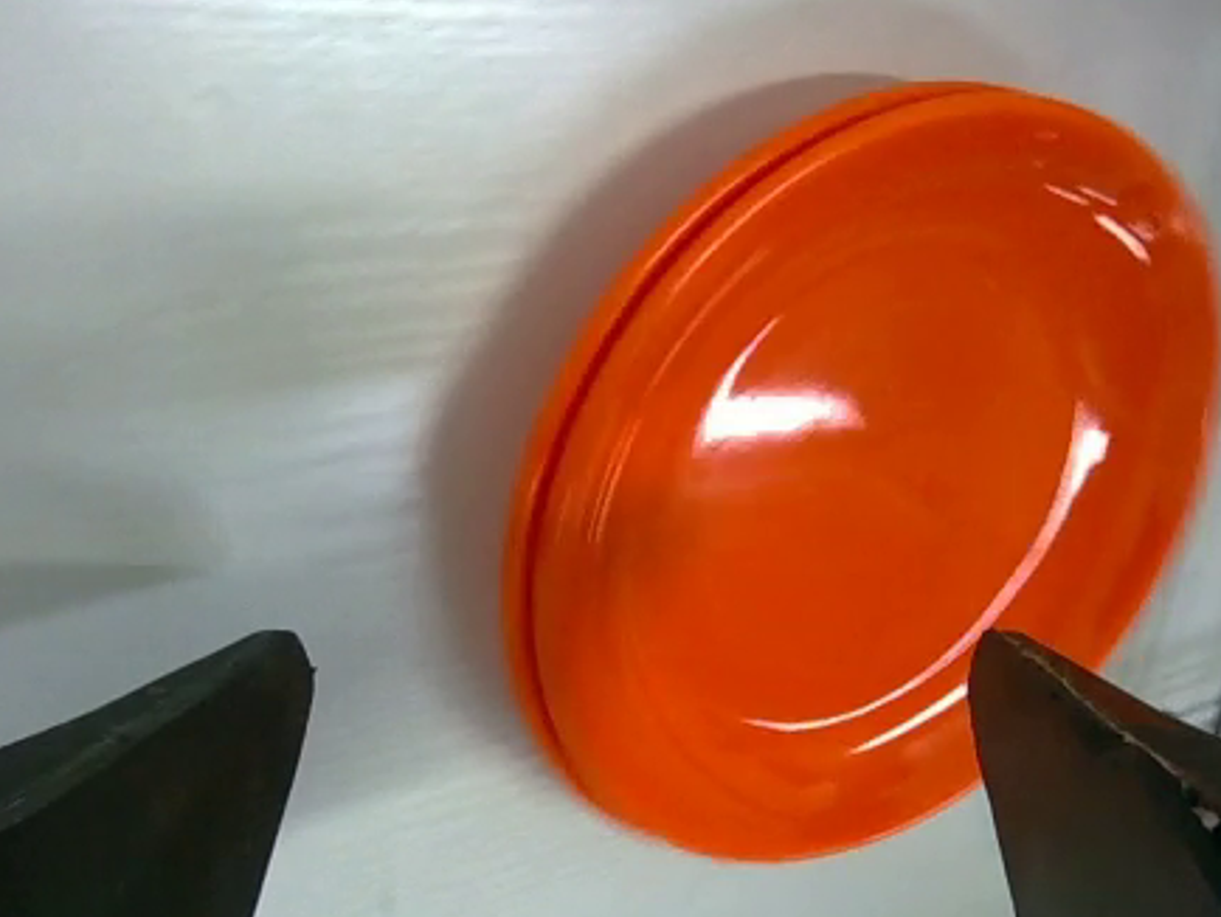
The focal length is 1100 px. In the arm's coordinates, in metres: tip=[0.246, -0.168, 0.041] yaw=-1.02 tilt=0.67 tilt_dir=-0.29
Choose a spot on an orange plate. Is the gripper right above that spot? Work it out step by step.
Orange plate: at (901, 409)
Where the gripper would land: (534, 562)
Error right in the image ≈ 0.078 m
Error up in the image ≈ 0.009 m
Image right, in the arm's axes = (cos(yaw), sin(yaw)) = (cos(-1.02), sin(-1.02)) = (0.523, -0.852)
Image up, in the arm's axes = (-sin(yaw), cos(yaw)) = (0.852, 0.523)
Move = error right * image right + error up * image up = 0.078 * (0.523, -0.852) + 0.009 * (0.852, 0.523) = (0.048, -0.062) m
Target = tip + move = (0.246, -0.168) + (0.048, -0.062) = (0.294, -0.230) m
Distance to move = sqrt(0.048^2 + (-0.062)^2) = 0.078 m
Lined up (within 0.02 m)? 0.078 >= 0.02, so no
